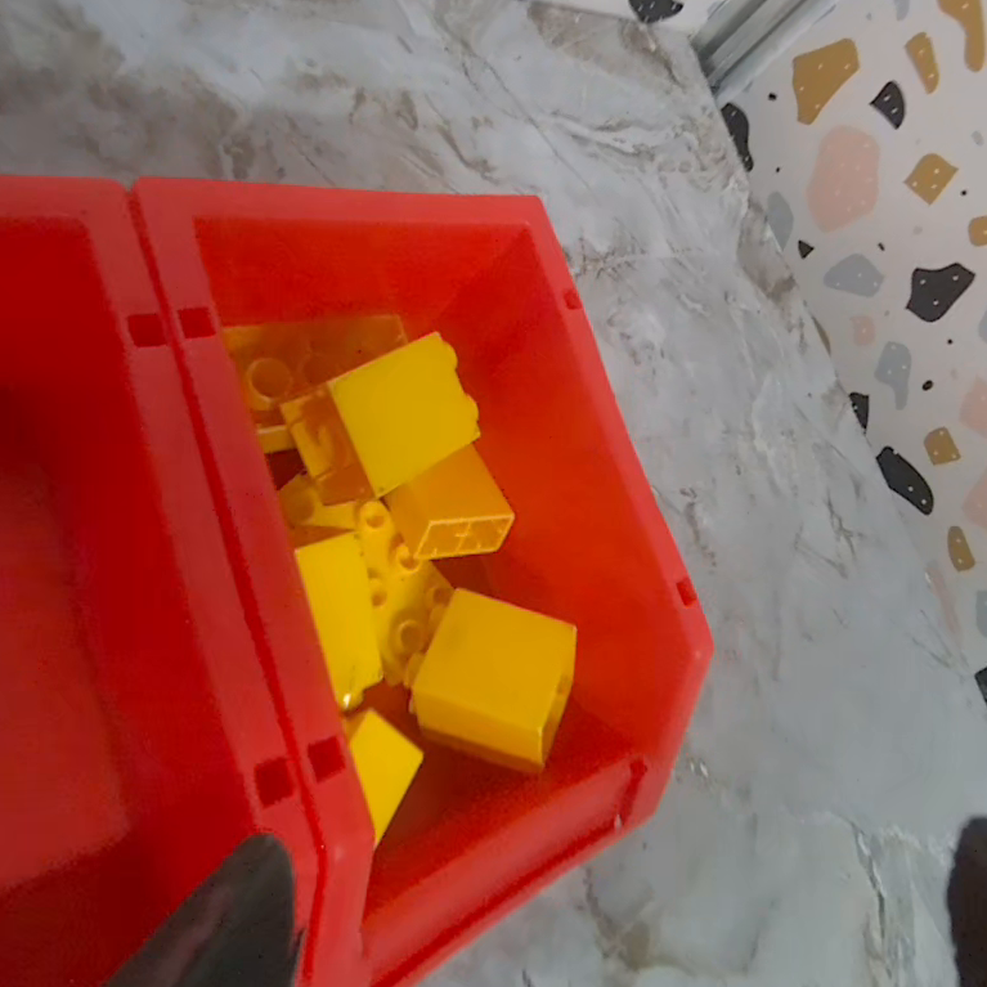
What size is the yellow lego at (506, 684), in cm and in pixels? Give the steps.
Real size ≈ 4.2 cm
Edges: (425, 657), (565, 704)
Apparent size = √((565 − 425)² + (704 − 657)²) = 148 px
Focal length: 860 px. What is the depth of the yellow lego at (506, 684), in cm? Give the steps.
Distance from the camera = focal length × real size ÷ apparent size = 860 × 4.2 ÷ 148 = 24.4 cm
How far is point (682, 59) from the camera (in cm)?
52.7
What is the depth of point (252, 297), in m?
0.240
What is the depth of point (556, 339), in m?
0.263
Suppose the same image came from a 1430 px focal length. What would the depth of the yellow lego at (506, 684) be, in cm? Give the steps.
Distance from the camera = focal length × real size ÷ apparent size = 1430 × 4.2 ÷ 148 = 40.6 cm
